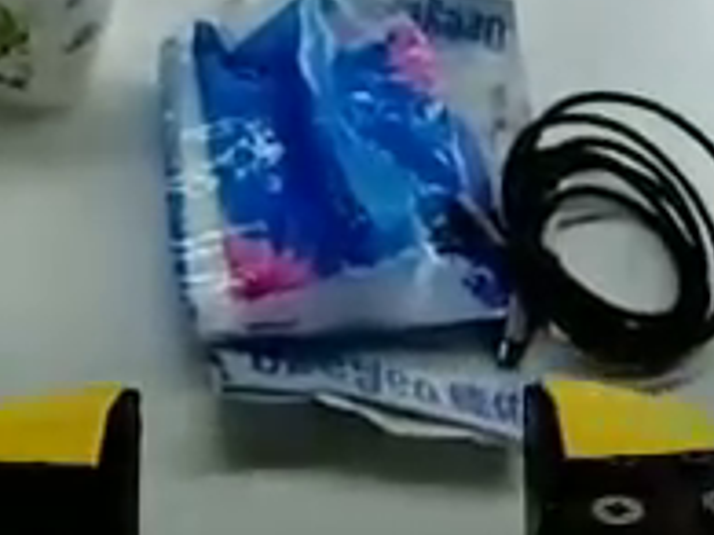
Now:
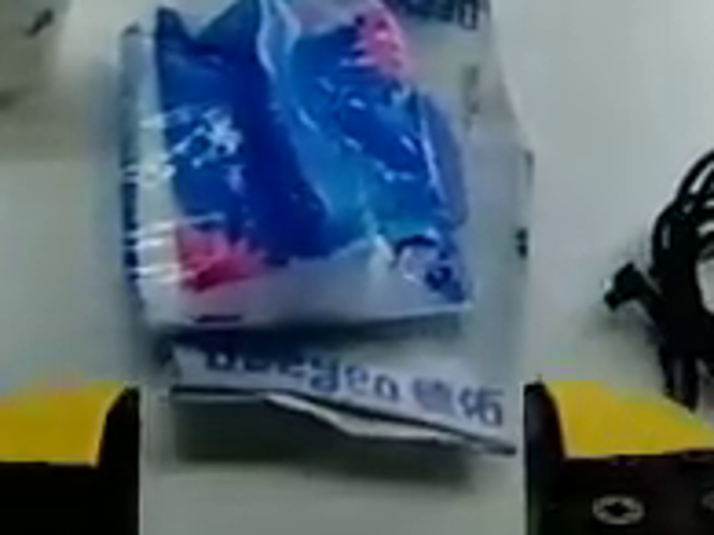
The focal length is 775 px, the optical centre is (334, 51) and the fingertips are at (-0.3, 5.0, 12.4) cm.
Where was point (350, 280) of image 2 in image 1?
[397, 288]
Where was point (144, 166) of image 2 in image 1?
[189, 177]
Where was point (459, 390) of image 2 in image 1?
[493, 394]
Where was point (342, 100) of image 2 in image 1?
[379, 114]
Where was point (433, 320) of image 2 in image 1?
[474, 326]
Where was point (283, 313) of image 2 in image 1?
[334, 320]
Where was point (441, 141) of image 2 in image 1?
[471, 155]
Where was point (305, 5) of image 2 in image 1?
[341, 21]
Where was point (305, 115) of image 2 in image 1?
[348, 128]
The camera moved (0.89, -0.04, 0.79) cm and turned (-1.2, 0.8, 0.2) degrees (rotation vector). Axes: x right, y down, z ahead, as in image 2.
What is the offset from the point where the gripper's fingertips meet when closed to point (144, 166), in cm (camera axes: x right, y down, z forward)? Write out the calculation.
Match in image 1: (189, 177)
Lens distortion: small
Without the rotation = (189, 177) rotated by (1.2, -0.8, -0.2) degrees = (179, 161)
Shift in x = 179 − 144 = 35 px
Pixels from centre = 179 − 334 = -155 px
Depth = (focal length × move right − pixels from centre × move ahead) / shift = (775 × 0.89 − (-155) × 0.79) / 35 = (689.75 − (-122.45)) / 35 = 812.2 / 35 = 23.2 cm
Right of the camera ≈ -5.9 cm
Down from the camera ≈ 3.5 cm
Offset = (right, down, depth) − fingertips = (-5.9, 3.5, 23.2) − (-0.3, 5.0, 12.4) = (-5.6, -1.5, 10.8) cm
Between the fingers? no
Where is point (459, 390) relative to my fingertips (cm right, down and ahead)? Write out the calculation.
Match in image 1: (493, 394)
Lens distortion: too large to triangulate
Depth ≈ 21.5 cm
Right of the camera ≈ 3.8 cm
Down from the camera ≈ 10.2 cm
Offset = (right, down, depth) − fingertips = (3.8, 10.2, 21.5) − (-0.3, 5.0, 12.4) = (4.1, 5.2, 9.1) cm
Between the fingers? no
